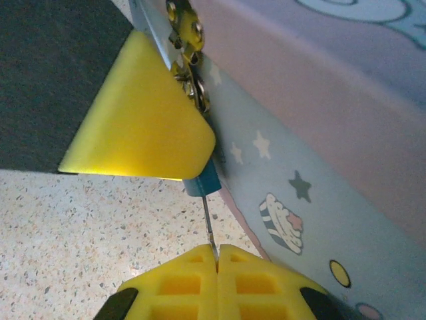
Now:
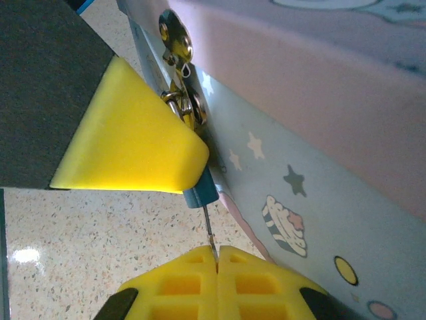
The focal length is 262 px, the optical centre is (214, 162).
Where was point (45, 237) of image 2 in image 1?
[12, 222]
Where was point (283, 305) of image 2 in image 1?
on the gripper
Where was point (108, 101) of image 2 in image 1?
moved
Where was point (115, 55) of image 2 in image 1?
moved
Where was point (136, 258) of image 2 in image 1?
[123, 227]
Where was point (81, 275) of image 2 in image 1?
[60, 253]
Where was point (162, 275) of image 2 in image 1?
on the gripper
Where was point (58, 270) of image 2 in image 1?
[30, 253]
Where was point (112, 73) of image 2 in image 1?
moved
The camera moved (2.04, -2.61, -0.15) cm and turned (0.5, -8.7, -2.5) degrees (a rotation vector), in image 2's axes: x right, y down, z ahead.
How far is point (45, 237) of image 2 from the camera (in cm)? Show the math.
In image 1: (12, 222)
Lens distortion: small
With the camera's turn undone = (12, 222) rotated by (-0.5, 8.7, 2.5) degrees = (67, 211)
Shift in y = 211 - 237 = -26 px
Pixels from centre = 211 - 162 = 49 px
Depth = (focal length * move down - pixels from centre * move ahead) / shift = (262 * (-2.61) - 49 * (-0.15)) / (-26) = (-683.82 - (-7.35)) / (-26) = -676.47 / (-26) = 26.0 cm
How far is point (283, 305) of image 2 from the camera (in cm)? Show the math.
In image 1: it moves with the camera, so can't triangulate
Depth: about 5.8 cm
